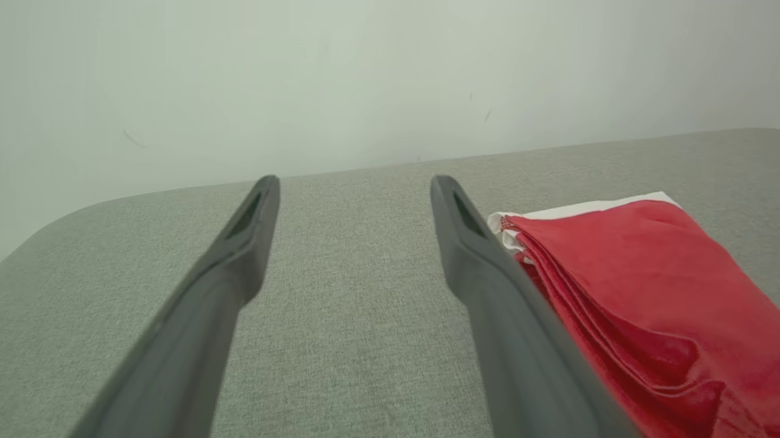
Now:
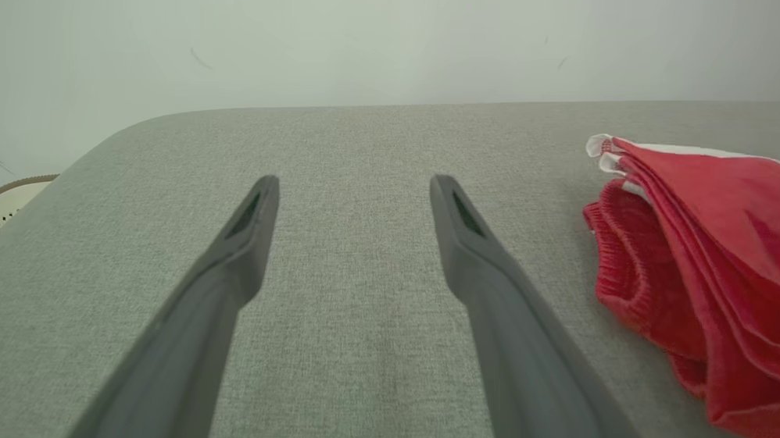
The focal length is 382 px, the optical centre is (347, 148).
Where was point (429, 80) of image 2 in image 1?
[367, 140]
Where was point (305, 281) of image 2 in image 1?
[240, 388]
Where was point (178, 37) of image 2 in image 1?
[110, 118]
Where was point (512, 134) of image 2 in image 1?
hidden
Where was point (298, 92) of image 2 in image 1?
[240, 163]
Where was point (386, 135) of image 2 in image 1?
[322, 209]
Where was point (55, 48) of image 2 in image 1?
out of view
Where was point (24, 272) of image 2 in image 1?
out of view
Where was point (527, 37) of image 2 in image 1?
[451, 94]
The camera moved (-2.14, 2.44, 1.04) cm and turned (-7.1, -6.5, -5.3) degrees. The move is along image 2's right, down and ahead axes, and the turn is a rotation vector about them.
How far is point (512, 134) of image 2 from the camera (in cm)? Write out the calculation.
In image 1: hidden, so can't triangulate
Depth by eye ≈ 34.4 cm
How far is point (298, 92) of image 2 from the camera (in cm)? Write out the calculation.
In image 1: (240, 163)
Lens distortion: small
Without the rotation = (240, 163) rotated by (7.1, 6.5, 5.3) degrees = (286, 108)
Shift in y = 108 - 92 = 16 px
Pixels from centre = 108 - 148 = -40 px
Depth = (focal length · move down - pixels from centre · move ahead) / shift = (382 · 2.44 - (-40) · 1.04) / 16 = (932.08 - (-41.6)) / 16 = 973.68 / 16 = 60.9 cm
